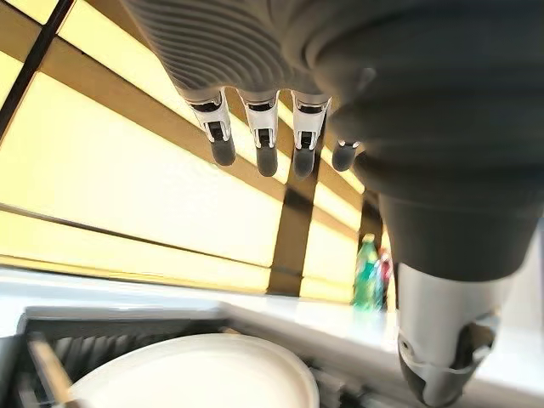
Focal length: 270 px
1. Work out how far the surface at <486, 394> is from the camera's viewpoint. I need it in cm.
Close to 18.9 cm.
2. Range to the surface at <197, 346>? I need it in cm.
Estimated at 26.8 cm.
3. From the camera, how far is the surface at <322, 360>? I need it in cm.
Looks like 26.6 cm.
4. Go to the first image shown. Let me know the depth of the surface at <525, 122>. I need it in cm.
The surface at <525, 122> sits about 4.5 cm away.
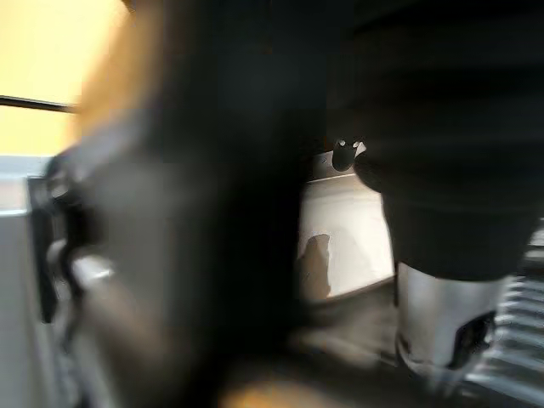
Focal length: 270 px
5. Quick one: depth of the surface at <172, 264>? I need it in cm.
The camera is 8.4 cm from the surface at <172, 264>.
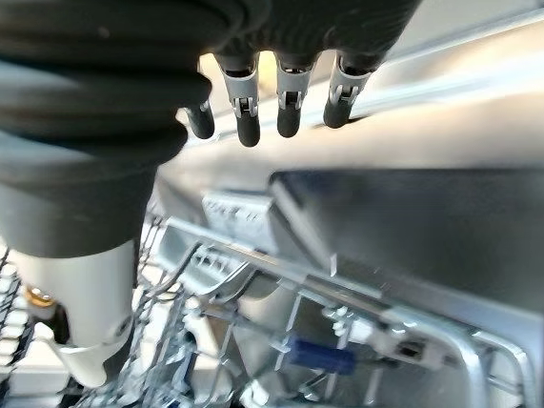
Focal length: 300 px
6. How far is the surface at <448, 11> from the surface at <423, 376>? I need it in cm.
I'd say 14.3 cm.
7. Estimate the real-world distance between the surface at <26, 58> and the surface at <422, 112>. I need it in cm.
13.4 cm or so.
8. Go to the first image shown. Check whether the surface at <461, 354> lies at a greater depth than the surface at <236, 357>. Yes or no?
no
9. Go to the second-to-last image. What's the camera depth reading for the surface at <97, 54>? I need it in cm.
It's about 11.6 cm away.
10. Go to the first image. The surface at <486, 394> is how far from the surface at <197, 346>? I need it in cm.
It comes to 24.2 cm.
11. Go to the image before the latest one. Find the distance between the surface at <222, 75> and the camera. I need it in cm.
The camera is 6.2 cm from the surface at <222, 75>.
